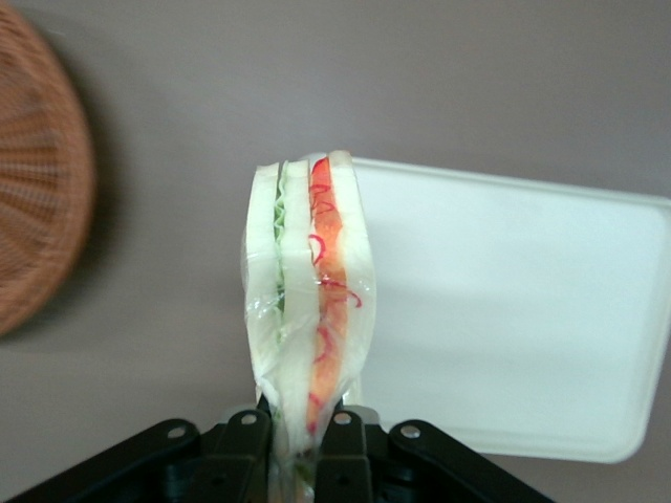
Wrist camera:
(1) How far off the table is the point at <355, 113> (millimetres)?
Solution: 0
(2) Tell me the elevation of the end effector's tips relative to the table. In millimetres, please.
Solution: 219
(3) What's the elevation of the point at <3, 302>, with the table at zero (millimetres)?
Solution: 37
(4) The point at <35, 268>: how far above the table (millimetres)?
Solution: 28
